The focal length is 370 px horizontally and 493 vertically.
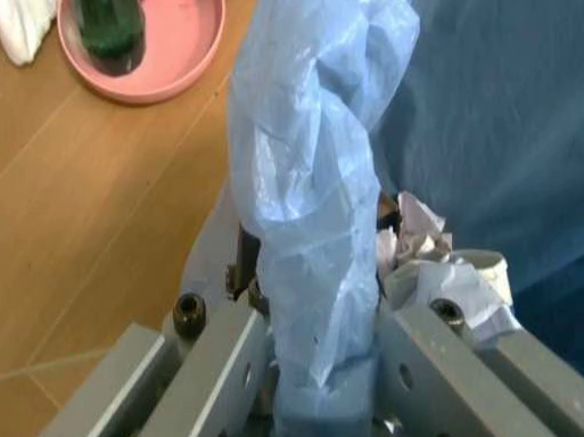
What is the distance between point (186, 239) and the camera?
0.406 metres

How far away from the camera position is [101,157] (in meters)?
0.415

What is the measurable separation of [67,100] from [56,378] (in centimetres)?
24.5

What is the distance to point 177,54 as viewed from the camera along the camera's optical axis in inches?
18.27

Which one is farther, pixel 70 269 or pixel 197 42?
pixel 197 42

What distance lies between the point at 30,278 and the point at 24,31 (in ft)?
0.734

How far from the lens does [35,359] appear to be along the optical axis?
34.4 cm

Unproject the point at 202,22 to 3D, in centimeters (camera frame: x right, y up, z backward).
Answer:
(-12.1, 19.8, -47.9)

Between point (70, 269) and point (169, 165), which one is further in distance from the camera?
point (169, 165)

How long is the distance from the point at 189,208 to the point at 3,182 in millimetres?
208

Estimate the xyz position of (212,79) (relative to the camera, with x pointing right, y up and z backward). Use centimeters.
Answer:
(-10.6, 13.8, -47.4)

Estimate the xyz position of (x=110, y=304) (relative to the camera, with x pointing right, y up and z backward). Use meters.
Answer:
(-0.188, -0.067, -0.371)

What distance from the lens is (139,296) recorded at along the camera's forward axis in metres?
0.379

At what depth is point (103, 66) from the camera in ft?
1.410

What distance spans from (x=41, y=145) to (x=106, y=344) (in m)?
0.197

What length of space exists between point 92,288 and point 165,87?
19.3cm

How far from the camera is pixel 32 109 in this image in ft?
1.362

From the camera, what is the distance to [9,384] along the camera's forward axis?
1.094ft

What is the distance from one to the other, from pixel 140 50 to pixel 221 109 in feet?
0.381

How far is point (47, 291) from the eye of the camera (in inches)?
14.27

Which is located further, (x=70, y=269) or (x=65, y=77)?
(x=65, y=77)
